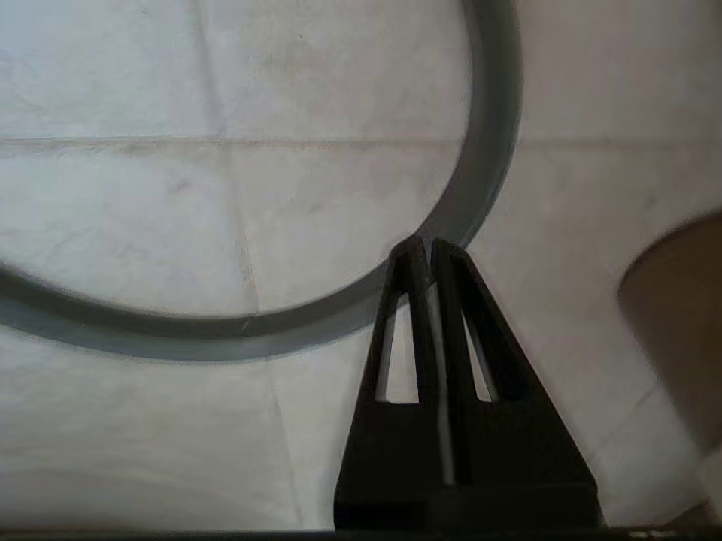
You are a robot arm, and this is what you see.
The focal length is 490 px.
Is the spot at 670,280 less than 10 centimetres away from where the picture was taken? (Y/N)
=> N
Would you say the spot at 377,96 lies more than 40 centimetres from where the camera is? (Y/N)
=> N
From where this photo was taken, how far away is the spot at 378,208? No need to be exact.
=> 22 centimetres
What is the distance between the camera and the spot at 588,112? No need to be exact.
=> 19 centimetres
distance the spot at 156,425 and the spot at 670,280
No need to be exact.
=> 33 centimetres
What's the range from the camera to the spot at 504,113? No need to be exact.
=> 19 centimetres
